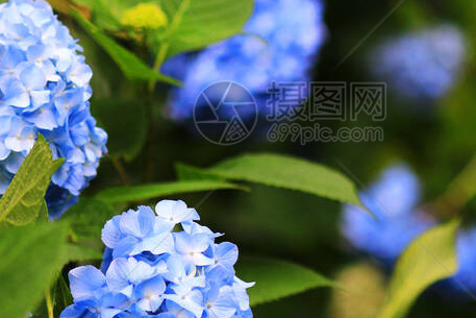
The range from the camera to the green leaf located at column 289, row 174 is 1.026 metres.
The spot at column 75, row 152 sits 0.941 metres from the camera.
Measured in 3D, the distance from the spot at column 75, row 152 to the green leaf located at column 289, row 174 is 0.153 metres.
